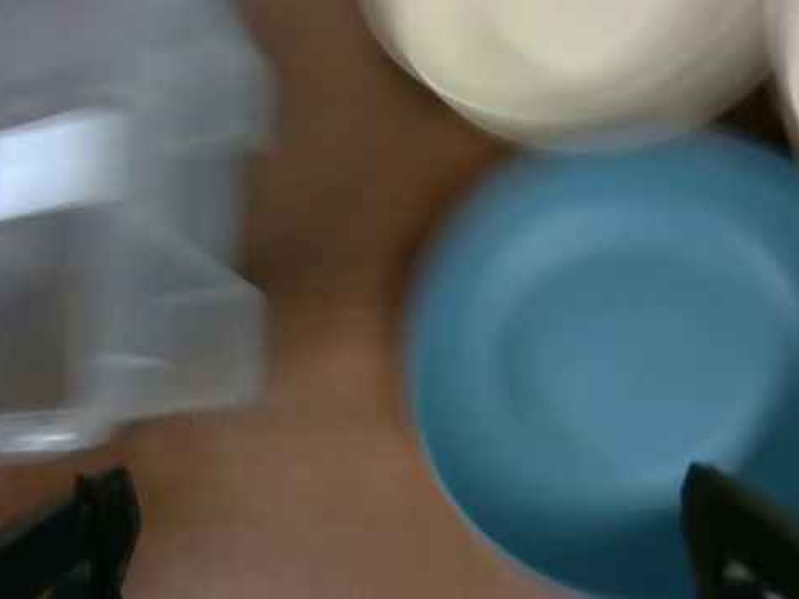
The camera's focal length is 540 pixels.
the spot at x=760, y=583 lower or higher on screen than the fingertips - lower
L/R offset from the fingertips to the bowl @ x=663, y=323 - 13.2 centimetres to the right
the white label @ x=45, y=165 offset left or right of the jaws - 26.5 centimetres to the left
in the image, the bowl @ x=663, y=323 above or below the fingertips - above
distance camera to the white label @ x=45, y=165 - 39.9 centimetres
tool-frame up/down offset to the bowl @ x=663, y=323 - 5.3 centimetres down
